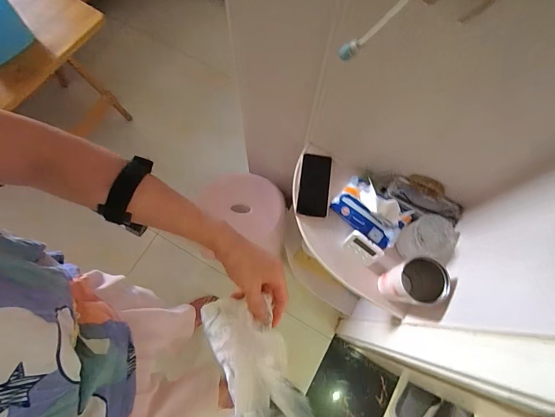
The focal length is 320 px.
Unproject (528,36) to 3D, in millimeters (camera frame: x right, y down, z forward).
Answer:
(391, -267, 493)

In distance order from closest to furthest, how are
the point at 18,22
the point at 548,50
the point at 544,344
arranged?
1. the point at 544,344
2. the point at 548,50
3. the point at 18,22

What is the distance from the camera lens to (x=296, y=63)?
44.53 inches

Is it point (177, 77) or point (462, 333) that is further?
point (177, 77)

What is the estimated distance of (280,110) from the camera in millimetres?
1401

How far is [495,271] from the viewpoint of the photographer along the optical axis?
468mm

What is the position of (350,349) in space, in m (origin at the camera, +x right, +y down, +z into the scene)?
(0.272, 0.527, 1.186)

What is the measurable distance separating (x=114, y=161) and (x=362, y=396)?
118.7 centimetres

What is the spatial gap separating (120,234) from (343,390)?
3.433 ft

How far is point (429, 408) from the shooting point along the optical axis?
1.096 m

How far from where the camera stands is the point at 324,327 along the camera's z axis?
1210 mm

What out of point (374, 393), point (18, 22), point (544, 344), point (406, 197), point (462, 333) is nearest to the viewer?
point (544, 344)

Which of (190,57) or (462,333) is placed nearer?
(462,333)

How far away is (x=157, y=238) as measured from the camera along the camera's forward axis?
1.294 m

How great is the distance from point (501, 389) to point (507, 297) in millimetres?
113

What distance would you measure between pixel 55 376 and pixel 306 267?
95.1cm

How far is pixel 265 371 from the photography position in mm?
327

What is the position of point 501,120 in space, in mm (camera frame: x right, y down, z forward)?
(449, -176, 635)

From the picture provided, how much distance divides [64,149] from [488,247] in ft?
1.985

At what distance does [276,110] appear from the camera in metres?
1.406

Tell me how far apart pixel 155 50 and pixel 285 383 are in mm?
1773

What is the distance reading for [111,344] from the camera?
326mm

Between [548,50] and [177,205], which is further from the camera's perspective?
[548,50]
